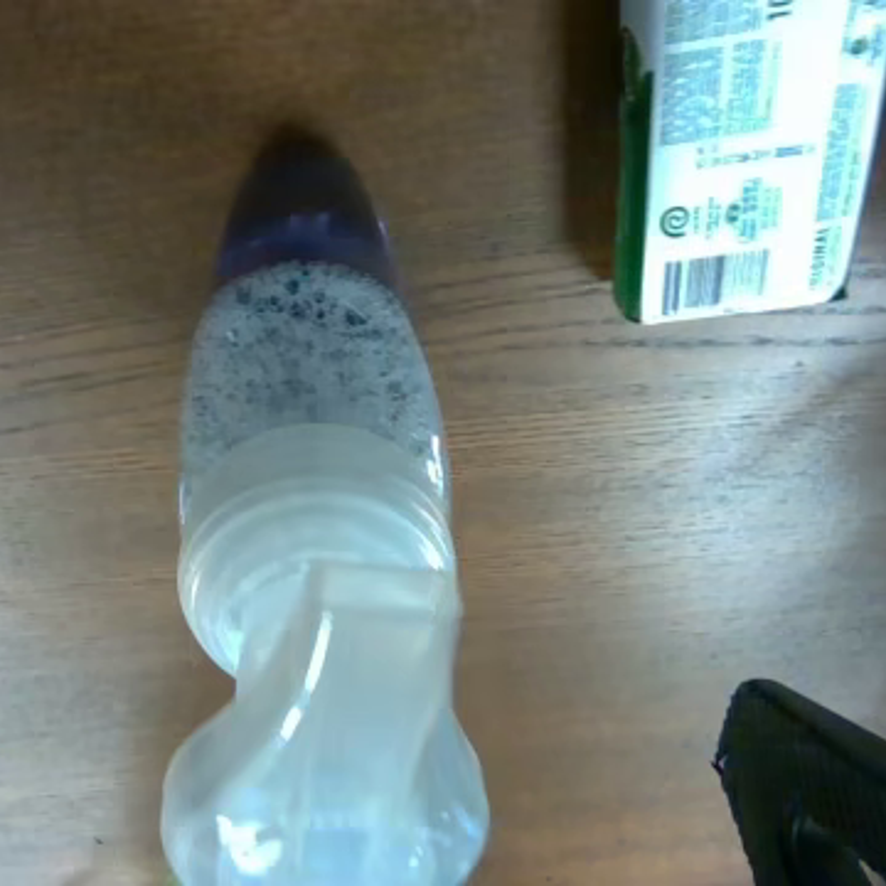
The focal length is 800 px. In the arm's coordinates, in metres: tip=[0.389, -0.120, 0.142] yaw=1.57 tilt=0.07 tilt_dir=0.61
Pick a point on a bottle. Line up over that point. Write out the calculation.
Bottle: at (326, 791)
Spot straight below the gripper: (343, 727)
Offset right in the picture ≈ -0.002 m
Offset up in the picture ≈ -0.004 m
Picture right, in the arm's axes = (cos(yaw), sin(yaw)) = (cos(1.57), sin(1.57)) = (0.001, 1.000)
Picture up, in the arm's axes = (-sin(yaw), cos(yaw)) = (-1.000, 0.001)
Move = offset right × picture right + offset up × picture up = -0.002 × (0.001, 1.000) + (-0.004) × (-1.000, 0.001) = (0.004, -0.002) m
Target = tip + move = (0.389, -0.120) + (0.004, -0.002) = (0.393, -0.122) m
Distance to move = √(0.004² + (-0.002)²) = 0.004 m
Lined up before the move (within 0.02 m)? 0.004 < 0.02, so yes
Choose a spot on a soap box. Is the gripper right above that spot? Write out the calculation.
Soap box: at (751, 72)
Spot straight below the gripper: (343, 727)
Offset right in the picture ≈ 0.093 m
Offset up in the picture ≈ 0.063 m
Picture right, in the arm's axes = (cos(yaw), sin(yaw)) = (cos(1.57), sin(1.57)) = (0.001, 1.000)
Picture up, in the arm's axes = (-sin(yaw), cos(yaw)) = (-1.000, 0.001)
Move = offset right × picture right + offset up × picture up = 0.093 × (0.001, 1.000) + 0.063 × (-1.000, 0.001) = (-0.063, 0.093) m
Target = tip + move = (0.389, -0.120) + (-0.063, 0.093) = (0.326, -0.027) m
Distance to move = √((-0.063)² + 0.093²) = 0.112 m
Lined up (within 0.02 m)? 0.112 ≥ 0.02, so no
